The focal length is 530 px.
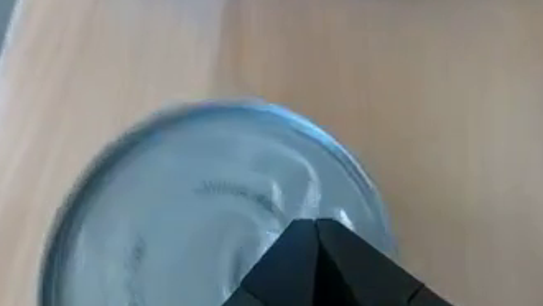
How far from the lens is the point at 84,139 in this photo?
17.9 cm

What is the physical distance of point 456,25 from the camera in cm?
16.0

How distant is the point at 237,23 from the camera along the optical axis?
0.179 metres

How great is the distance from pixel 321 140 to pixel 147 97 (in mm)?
65

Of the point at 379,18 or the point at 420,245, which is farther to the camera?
the point at 379,18

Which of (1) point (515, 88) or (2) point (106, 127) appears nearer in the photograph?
(1) point (515, 88)

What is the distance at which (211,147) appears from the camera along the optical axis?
153mm

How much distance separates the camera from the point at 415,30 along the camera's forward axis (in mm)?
163

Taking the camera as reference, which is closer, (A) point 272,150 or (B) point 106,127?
(A) point 272,150

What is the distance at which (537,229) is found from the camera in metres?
0.136

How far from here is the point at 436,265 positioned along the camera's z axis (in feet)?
0.458

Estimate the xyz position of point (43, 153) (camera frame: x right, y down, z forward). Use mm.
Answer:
(-78, 0, 181)

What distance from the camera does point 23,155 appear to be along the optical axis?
183 mm

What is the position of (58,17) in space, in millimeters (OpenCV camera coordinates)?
(-80, -51, 200)

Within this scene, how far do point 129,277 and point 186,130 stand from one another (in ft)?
0.146

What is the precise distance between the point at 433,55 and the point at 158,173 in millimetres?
88

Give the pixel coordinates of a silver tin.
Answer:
[209,239]

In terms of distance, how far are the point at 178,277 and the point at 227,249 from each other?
1.6 centimetres
